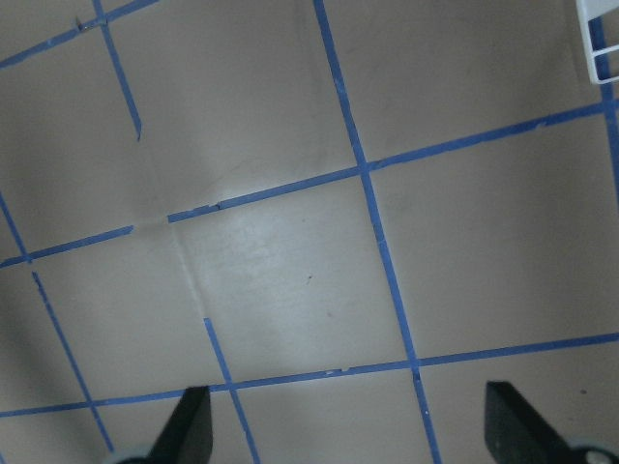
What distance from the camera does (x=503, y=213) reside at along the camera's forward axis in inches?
18.33

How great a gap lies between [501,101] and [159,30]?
37.2cm

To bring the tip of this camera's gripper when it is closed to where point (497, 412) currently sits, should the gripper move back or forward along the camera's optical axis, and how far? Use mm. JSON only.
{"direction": "back", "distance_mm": 26}

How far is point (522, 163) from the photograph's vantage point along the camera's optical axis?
17.65 inches

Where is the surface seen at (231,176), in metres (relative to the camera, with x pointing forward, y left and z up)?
(0.525, 0.093, 0.065)

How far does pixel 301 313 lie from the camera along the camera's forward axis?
0.552 m

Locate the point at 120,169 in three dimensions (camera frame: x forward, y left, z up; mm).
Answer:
(556, 236, 77)

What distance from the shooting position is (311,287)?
0.539 m

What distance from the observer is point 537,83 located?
0.427m

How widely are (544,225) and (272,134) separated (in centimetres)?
30.2

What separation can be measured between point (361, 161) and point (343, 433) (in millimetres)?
353

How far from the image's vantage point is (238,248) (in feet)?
1.799

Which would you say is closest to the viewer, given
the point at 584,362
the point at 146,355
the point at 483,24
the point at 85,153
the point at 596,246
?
the point at 483,24

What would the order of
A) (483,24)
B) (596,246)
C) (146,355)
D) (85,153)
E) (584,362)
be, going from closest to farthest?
(483,24) → (596,246) → (584,362) → (85,153) → (146,355)

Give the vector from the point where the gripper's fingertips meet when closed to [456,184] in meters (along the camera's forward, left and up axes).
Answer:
(0.308, -0.139, 0.108)

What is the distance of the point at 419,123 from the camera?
461 mm

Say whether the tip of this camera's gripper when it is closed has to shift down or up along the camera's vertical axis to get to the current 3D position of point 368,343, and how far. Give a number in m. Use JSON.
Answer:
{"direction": "down", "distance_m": 0.077}

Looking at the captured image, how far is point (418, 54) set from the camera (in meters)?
0.444

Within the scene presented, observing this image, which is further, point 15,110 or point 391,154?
point 15,110

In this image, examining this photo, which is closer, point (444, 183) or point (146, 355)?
point (444, 183)

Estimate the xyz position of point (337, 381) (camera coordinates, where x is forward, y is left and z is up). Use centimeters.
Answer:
(56.6, -3.2, -18.8)

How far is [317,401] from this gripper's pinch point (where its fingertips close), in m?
0.451

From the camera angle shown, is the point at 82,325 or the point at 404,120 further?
the point at 82,325

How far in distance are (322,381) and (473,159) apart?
32.4cm

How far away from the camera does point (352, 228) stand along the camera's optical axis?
50.7 cm

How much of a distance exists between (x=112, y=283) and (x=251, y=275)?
0.664ft

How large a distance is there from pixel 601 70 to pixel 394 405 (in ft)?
1.392
